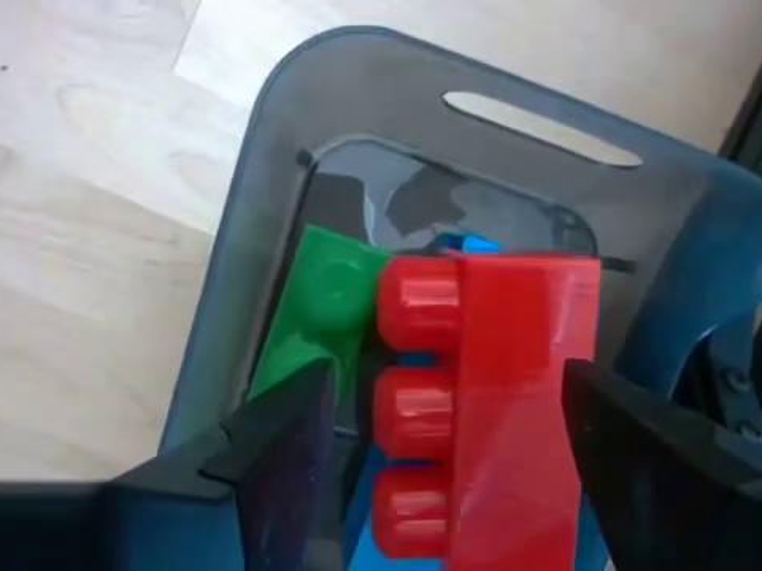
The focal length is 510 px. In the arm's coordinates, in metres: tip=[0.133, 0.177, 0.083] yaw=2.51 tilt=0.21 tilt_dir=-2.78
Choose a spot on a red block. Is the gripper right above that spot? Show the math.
Red block: pixel (500, 403)
Spot straight below the gripper: (421, 329)
Error right in the image ≈ 0.023 m
Error up in the image ≈ -0.023 m
Image right, in the arm's axes = (cos(yaw), sin(yaw)) = (cos(2.51), sin(2.51)) = (-0.807, 0.590)
Image up, in the arm's axes = (-sin(yaw), cos(yaw)) = (-0.590, -0.807)
Move = error right * image right + error up * image up = 0.023 * (-0.807, 0.590) + (-0.023) * (-0.590, -0.807) = (-0.005, 0.032) m
Target = tip + move = (0.133, 0.177) + (-0.005, 0.032) = (0.128, 0.209) m
Length of the move = sqrt((-0.005)^2 + 0.032^2) = 0.032 m
Lined up (within 0.02 m)? 0.032 >= 0.02, so no
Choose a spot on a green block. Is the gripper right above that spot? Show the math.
Green block: pixel (315, 310)
Spot straight below the gripper: (421, 329)
Error right in the image ≈ -0.030 m
Error up in the image ≈ 0.005 m
Image right, in the arm's axes = (cos(yaw), sin(yaw)) = (cos(2.51), sin(2.51)) = (-0.807, 0.590)
Image up, in the arm's axes = (-sin(yaw), cos(yaw)) = (-0.590, -0.807)
Move = error right * image right + error up * image up = -0.030 * (-0.807, 0.590) + 0.005 * (-0.590, -0.807) = (0.021, -0.022) m
Target = tip + move = (0.133, 0.177) + (0.021, -0.022) = (0.154, 0.155) m
Length of the move = sqrt(0.021^2 + (-0.022)^2) = 0.030 m
Lined up (within 0.02 m)? 0.030 >= 0.02, so no
